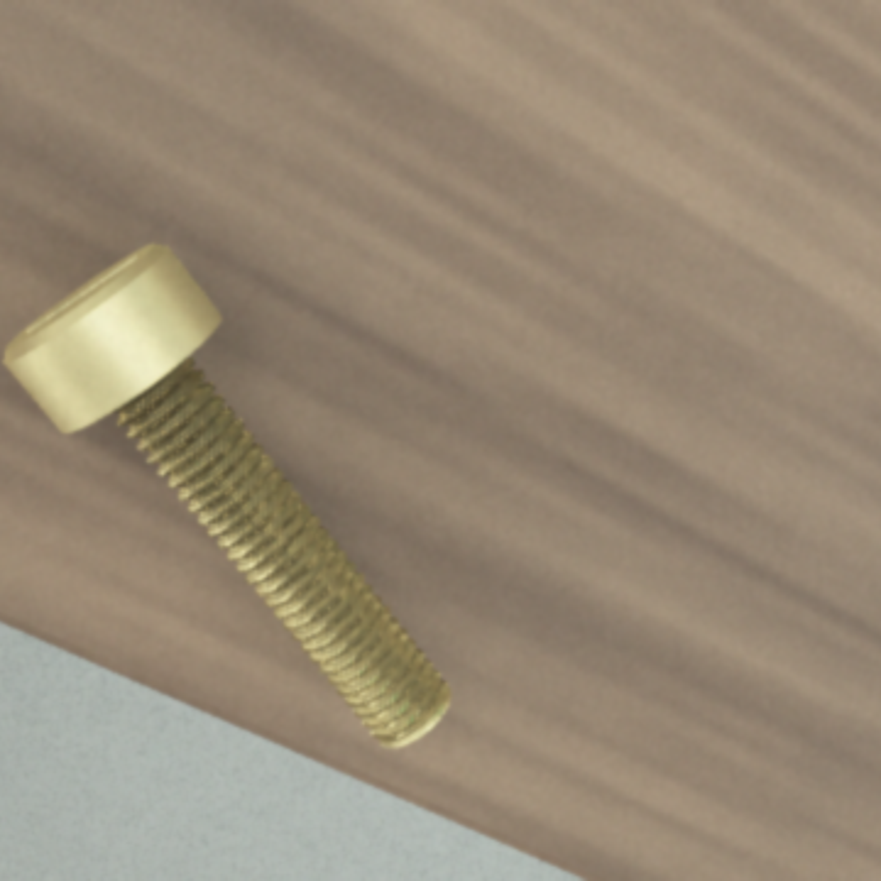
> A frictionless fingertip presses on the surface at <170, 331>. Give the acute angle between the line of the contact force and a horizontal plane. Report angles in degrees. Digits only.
52
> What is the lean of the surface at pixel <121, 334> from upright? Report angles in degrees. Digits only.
75
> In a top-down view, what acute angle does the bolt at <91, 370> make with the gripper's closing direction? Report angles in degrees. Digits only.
57
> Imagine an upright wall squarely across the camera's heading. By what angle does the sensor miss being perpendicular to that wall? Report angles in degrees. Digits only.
17
